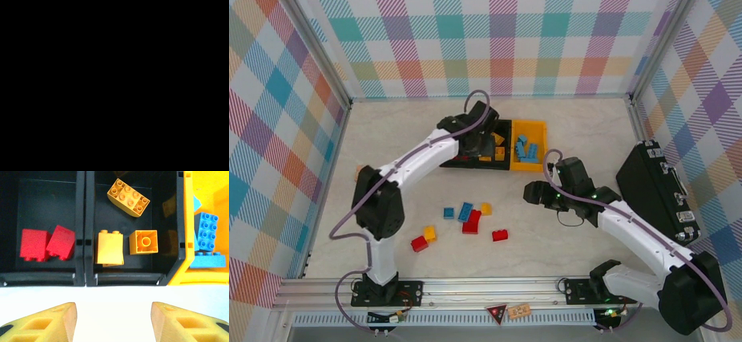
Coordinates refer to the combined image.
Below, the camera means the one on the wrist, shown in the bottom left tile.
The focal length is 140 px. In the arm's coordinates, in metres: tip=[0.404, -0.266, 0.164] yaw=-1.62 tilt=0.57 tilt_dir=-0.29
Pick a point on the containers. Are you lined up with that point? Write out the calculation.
Containers: at (81, 224)
Going straight down, the gripper lands at: (100, 286)
Error right in the picture ≈ -0.025 m
Error up in the picture ≈ 0.077 m
Picture right, in the arm's axes = (cos(yaw), sin(yaw)) = (cos(-1.62), sin(-1.62)) = (-0.049, -0.999)
Picture up, in the arm's axes = (-sin(yaw), cos(yaw)) = (0.999, -0.049)
Move = error right × picture right + error up × picture up = -0.025 × (-0.049, -0.999) + 0.077 × (0.999, -0.049) = (0.078, 0.021) m
Goal = tip + move = (0.404, -0.266) + (0.078, 0.021) = (0.482, -0.245) m
Distance to move = √(0.078² + 0.021²) = 0.081 m
Lined up (within 0.02 m)? 0.081 ≥ 0.02, so no
